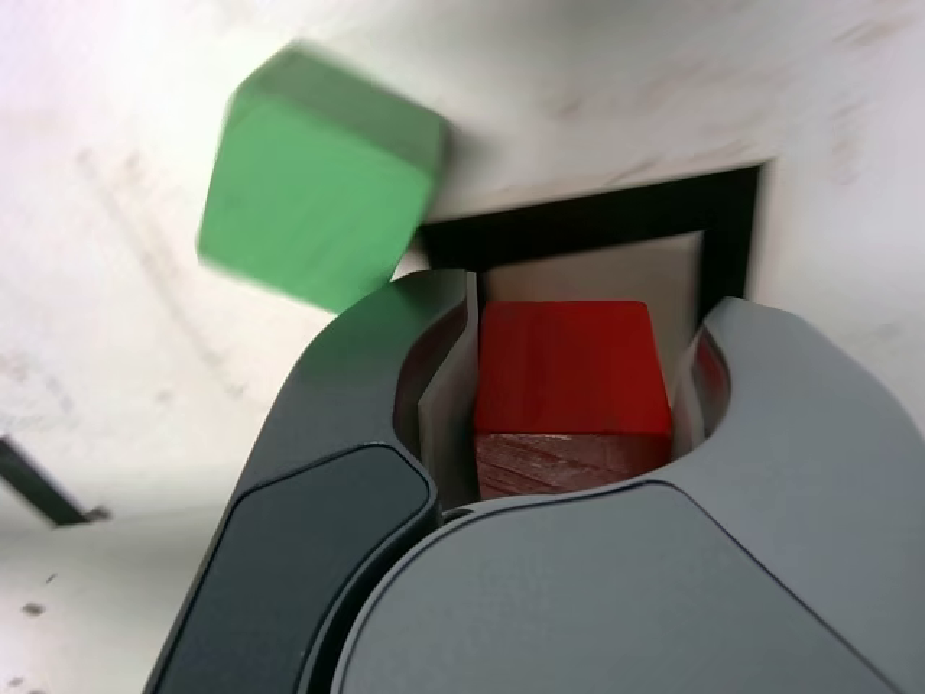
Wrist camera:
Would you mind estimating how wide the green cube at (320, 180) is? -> 3.9 centimetres
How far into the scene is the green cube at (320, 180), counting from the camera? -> It's 10.8 centimetres away.
